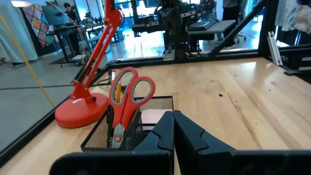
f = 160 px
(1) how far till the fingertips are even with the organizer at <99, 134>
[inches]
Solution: 4.5 in
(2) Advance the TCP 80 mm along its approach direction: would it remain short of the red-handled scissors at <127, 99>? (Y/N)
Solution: Y
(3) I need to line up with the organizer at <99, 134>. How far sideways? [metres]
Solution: Left 0.102 m
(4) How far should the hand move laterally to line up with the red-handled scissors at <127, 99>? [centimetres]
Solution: Left 5.8 cm
